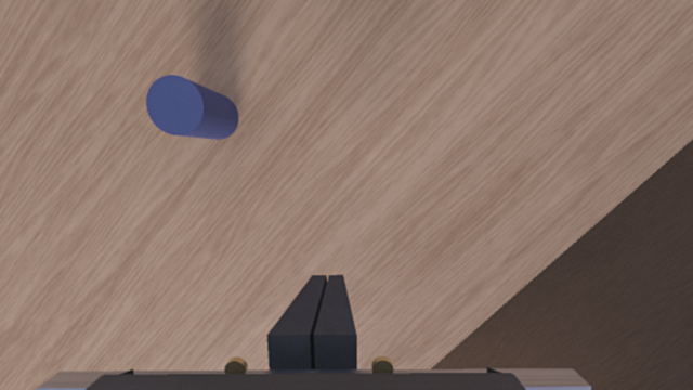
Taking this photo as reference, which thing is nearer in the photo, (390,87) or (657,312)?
(390,87)

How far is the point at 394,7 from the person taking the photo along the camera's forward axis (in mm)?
148

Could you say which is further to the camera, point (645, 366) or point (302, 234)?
point (645, 366)

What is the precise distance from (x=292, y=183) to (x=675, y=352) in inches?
18.74

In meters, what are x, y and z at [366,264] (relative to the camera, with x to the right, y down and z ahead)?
(0.014, 0.048, 0.175)

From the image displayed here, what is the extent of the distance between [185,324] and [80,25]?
205mm

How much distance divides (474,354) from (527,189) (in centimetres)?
46.9

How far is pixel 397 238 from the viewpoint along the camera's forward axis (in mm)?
171

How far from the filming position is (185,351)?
190mm

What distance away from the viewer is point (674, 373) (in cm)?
28.6

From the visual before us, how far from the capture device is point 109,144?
0.166 m

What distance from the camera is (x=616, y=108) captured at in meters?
0.154

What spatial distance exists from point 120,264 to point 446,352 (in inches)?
9.48

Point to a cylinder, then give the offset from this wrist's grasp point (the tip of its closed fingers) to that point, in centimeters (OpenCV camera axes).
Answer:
(191, 108), offset (-6.7, -8.4, 1.2)

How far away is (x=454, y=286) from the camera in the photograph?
6.91 inches

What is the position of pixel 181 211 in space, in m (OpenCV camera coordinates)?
(-0.112, 0.011, 0.172)

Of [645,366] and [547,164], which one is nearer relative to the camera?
[547,164]

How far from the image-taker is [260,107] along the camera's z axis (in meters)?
0.160
